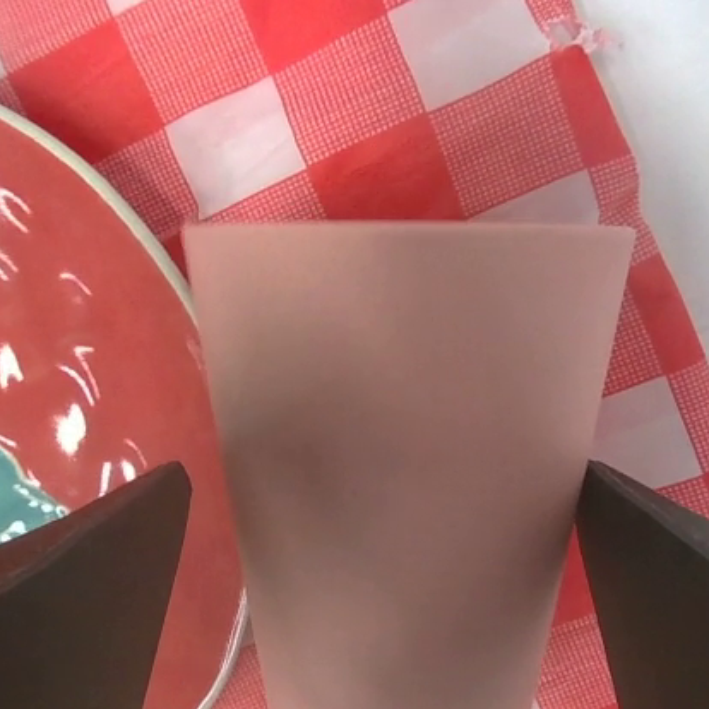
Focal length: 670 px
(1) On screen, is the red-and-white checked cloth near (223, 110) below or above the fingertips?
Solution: Above.
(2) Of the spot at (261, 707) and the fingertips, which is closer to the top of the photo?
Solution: The fingertips.
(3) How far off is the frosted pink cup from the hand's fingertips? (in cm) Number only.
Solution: 5.1
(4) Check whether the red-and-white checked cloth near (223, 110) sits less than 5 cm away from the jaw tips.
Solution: Nope.
